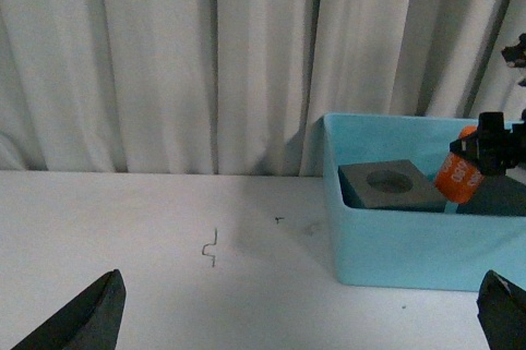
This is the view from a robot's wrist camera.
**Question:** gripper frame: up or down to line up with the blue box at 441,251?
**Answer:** down

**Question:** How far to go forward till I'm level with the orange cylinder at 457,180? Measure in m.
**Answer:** 0.328

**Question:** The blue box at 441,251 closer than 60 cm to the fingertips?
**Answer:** yes

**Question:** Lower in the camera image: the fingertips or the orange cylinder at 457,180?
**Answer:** the fingertips

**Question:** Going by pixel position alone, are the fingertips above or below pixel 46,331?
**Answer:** above

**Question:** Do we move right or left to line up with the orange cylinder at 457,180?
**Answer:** right

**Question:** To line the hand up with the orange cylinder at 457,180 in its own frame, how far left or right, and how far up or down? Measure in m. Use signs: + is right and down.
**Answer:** 0.212, 0.160

